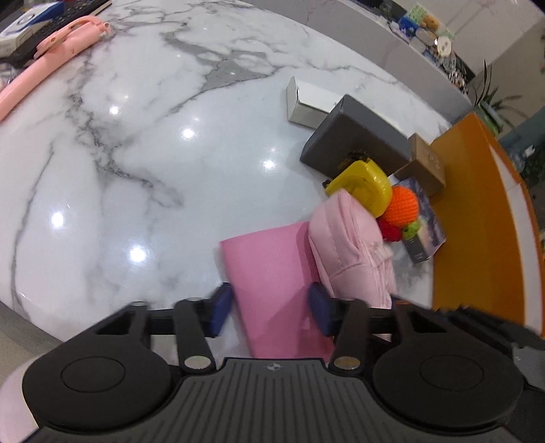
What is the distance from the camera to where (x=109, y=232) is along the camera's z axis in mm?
148

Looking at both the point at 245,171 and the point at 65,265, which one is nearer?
the point at 65,265

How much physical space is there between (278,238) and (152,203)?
0.093m

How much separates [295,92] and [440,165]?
0.655 ft

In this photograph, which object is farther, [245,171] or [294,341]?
[245,171]

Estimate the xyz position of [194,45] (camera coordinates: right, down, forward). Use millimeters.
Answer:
(-95, -223, 244)

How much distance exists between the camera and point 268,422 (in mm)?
41

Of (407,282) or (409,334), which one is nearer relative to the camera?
(409,334)

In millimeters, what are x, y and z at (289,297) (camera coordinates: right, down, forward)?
(10, 42, 145)

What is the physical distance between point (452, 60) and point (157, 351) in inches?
83.54

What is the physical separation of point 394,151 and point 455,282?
156 millimetres

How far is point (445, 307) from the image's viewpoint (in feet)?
0.698

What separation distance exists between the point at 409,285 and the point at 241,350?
180 millimetres

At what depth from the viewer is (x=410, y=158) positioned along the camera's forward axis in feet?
0.595

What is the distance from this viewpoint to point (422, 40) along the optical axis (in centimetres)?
109.3

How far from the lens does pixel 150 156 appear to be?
0.177 metres

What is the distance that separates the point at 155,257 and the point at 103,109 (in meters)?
0.148

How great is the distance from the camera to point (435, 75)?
47.06 inches

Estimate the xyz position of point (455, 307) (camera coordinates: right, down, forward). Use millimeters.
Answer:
(186, 82, 200)

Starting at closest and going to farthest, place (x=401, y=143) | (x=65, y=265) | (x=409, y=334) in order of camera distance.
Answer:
(x=409, y=334)
(x=65, y=265)
(x=401, y=143)

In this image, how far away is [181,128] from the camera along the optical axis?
0.196 metres

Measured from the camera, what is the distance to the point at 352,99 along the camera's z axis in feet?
0.590

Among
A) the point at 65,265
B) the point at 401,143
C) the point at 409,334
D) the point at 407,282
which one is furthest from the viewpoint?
the point at 407,282
